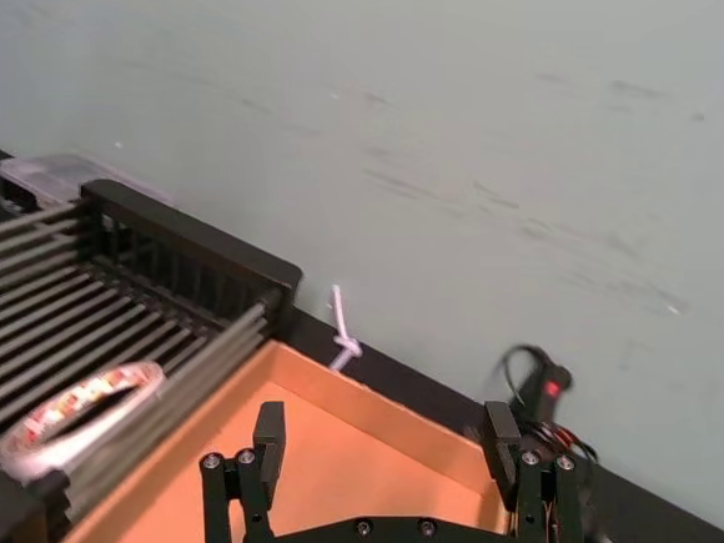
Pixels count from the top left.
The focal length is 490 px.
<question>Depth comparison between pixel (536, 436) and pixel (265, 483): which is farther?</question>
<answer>Pixel (536, 436), by depth.</answer>
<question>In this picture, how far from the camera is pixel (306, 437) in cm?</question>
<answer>Pixel (306, 437) sits about 36.6 cm away.</answer>
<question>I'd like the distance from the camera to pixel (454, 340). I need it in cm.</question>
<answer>Its depth is about 45.0 cm.</answer>
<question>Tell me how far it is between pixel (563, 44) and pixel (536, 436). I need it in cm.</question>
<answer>My estimate is 28.2 cm.</answer>
